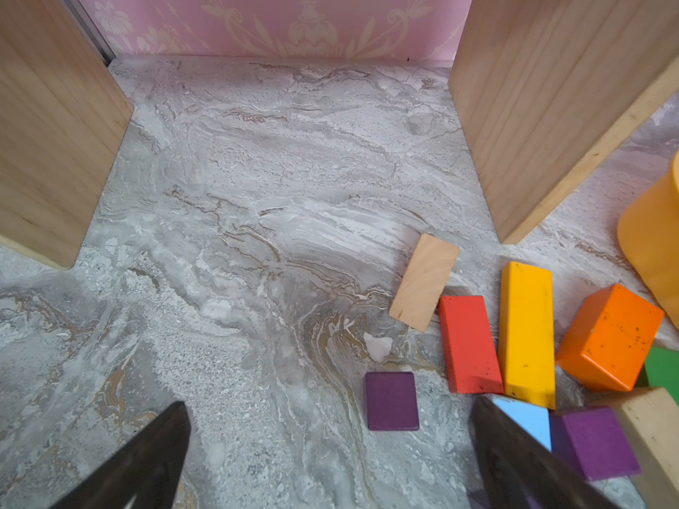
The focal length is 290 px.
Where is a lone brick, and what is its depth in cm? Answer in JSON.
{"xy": [391, 399], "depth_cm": 16.9}
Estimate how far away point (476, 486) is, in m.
0.17
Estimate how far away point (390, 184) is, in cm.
27.3
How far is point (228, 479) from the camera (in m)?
0.18
